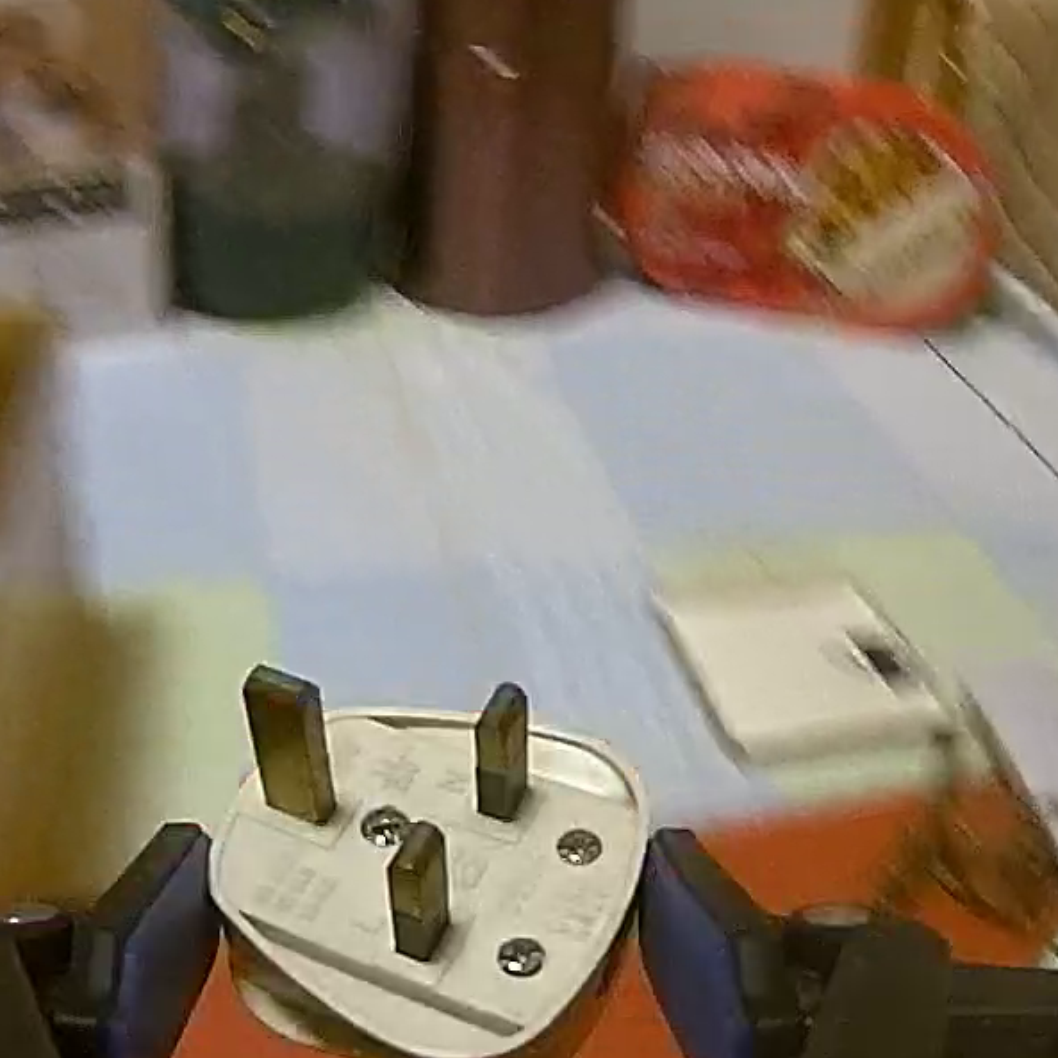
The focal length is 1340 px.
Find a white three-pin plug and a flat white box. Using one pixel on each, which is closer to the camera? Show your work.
White three-pin plug: pixel (425, 889), depth ≈ 13.1 cm
Flat white box: pixel (800, 657), depth ≈ 45.9 cm
Comparison: 13.1 < 45.9
Closer to the camera: white three-pin plug
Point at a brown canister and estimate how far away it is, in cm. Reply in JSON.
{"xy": [514, 113], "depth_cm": 61.2}
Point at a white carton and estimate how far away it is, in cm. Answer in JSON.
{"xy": [15, 148], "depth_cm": 54.1}
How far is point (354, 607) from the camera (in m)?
0.47
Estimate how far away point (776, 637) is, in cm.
46.6
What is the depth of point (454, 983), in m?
0.13
